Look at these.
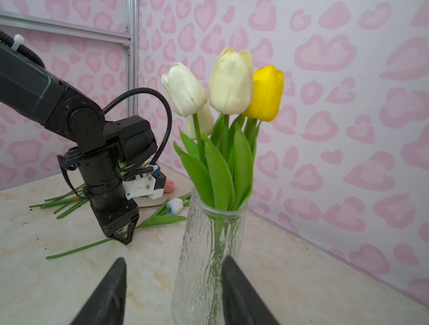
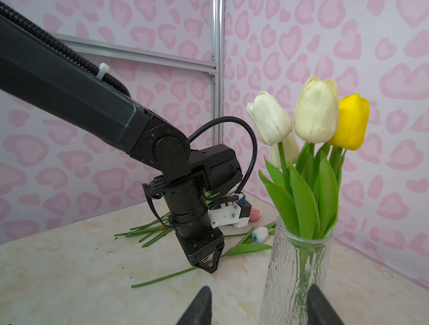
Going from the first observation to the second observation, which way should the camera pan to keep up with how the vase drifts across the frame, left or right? right
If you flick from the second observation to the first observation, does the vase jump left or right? left
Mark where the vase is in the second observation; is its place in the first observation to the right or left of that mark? left
